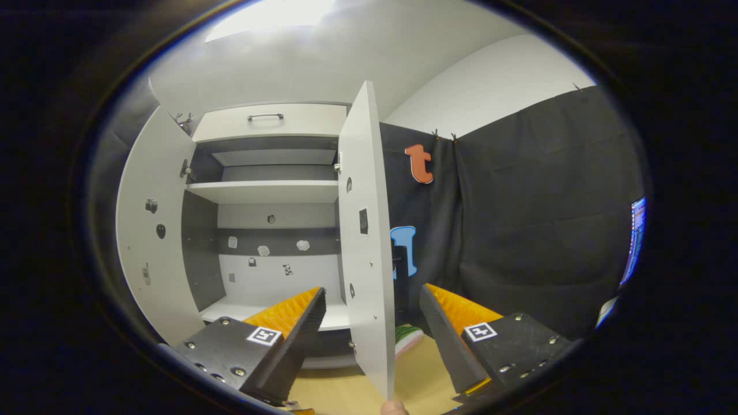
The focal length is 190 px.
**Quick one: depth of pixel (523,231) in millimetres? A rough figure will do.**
695mm

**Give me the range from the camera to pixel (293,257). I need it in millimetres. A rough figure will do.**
647mm

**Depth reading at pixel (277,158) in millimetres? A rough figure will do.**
607mm

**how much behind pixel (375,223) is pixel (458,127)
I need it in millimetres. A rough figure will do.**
1046mm

